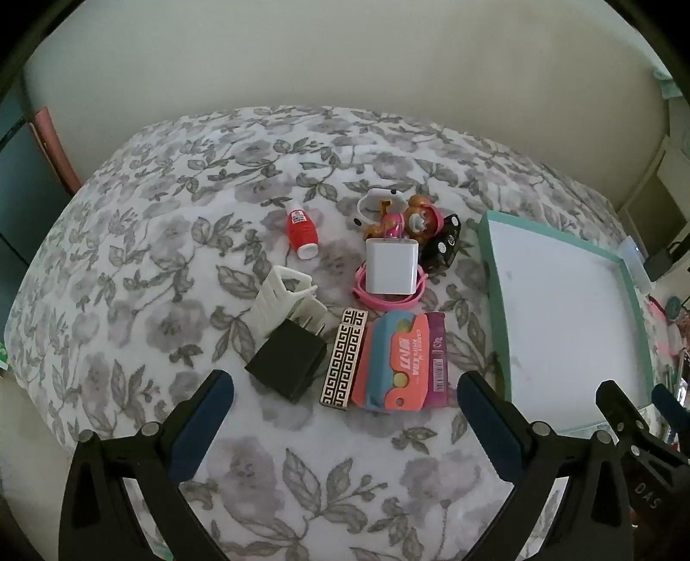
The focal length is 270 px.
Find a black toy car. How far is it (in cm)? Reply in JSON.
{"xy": [437, 256], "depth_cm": 22.0}
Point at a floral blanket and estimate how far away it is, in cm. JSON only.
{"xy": [140, 287], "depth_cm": 23.3}
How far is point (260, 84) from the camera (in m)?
0.416
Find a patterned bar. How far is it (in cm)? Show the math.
Position in the image: (350, 330)
Edges: (332, 407), (356, 309)
Apparent span = √((356 - 332)² + (407 - 309)²) = 101 px
Actual span ≈ 7.7 cm
Distance from the camera = focal length × actual span / apparent span = 270 × 7.7 / 101 = 20.6 cm
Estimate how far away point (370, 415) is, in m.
0.185
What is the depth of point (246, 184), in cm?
29.1
